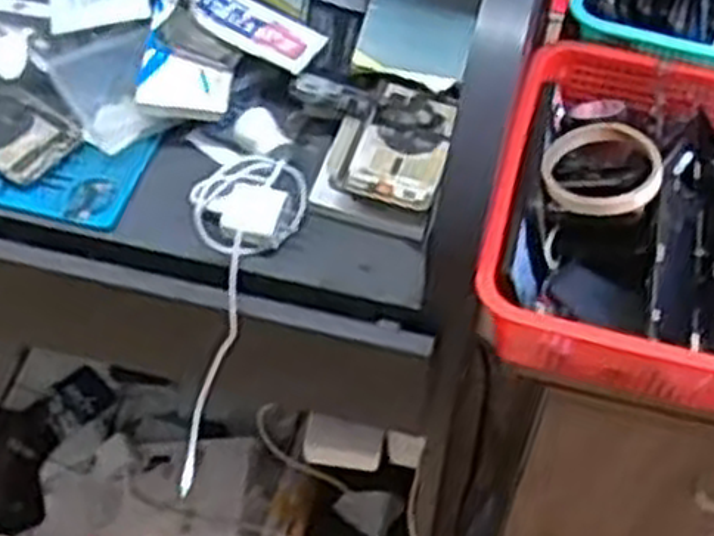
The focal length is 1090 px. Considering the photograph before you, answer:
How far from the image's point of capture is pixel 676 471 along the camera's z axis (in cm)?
96.2

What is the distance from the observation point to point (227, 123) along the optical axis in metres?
0.89

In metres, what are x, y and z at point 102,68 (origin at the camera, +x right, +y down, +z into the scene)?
(-0.211, -0.167, 0.905)

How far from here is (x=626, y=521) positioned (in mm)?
1002

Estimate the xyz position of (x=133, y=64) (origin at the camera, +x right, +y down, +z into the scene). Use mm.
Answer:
(-186, -172, 908)

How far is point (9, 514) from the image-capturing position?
1270 mm

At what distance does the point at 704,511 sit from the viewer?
38.03 inches

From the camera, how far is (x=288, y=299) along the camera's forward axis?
2.694ft

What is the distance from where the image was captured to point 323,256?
2.723 feet

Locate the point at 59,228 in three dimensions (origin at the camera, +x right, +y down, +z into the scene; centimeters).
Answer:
(-22.8, -3.2, 84.5)

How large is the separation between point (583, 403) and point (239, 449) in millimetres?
448

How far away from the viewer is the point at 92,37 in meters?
0.91

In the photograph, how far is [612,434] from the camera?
38.14 inches

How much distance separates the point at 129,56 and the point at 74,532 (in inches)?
26.05
